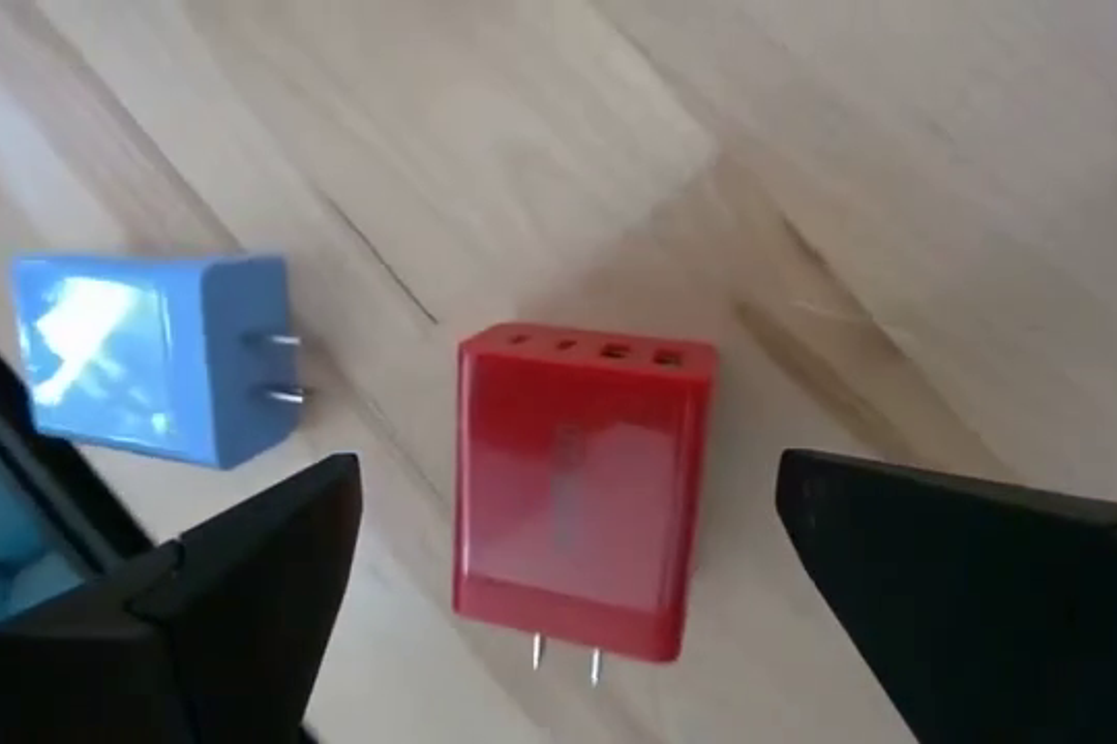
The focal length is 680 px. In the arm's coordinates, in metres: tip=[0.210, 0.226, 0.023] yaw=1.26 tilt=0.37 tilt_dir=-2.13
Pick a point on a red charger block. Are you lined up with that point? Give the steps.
Red charger block: at (584, 486)
Going straight down, the gripper lands at: (588, 470)
Offset right in the picture ≈ -0.001 m
Offset up in the picture ≈ -0.003 m
Picture right, in the arm's axes = (cos(yaw), sin(yaw)) = (cos(1.26), sin(1.26)) = (0.306, 0.952)
Picture up, in the arm's axes = (-sin(yaw), cos(yaw)) = (-0.952, 0.306)
Move = offset right × picture right + offset up × picture up = -0.001 × (0.306, 0.952) + (-0.003) × (-0.952, 0.306) = (0.003, -0.002) m
Target = tip + move = (0.210, 0.226) + (0.003, -0.002) = (0.213, 0.224) m
Length of the move = √(0.003² + (-0.002)²) = 0.004 m
Lined up (within 0.02 m)? 0.004 < 0.02, so yes
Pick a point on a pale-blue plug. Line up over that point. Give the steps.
Pale-blue plug: at (156, 387)
Going straight down, the gripper lands at: (588, 470)
Offset right in the picture ≈ -0.096 m
Offset up in the picture ≈ 0.004 m
Picture right, in the arm's axes = (cos(yaw), sin(yaw)) = (cos(1.26), sin(1.26)) = (0.306, 0.952)
Picture up, in the arm's axes = (-sin(yaw), cos(yaw)) = (-0.952, 0.306)
Move = offset right × picture right + offset up × picture up = -0.096 × (0.306, 0.952) + 0.004 × (-0.952, 0.306) = (-0.033, -0.090) m
Target = tip + move = (0.210, 0.226) + (-0.033, -0.090) = (0.177, 0.136) m
Length of the move = √((-0.033)² + (-0.090)²) = 0.096 m
Already lined up (within 0.02 m)? 0.096 ≥ 0.02, so no
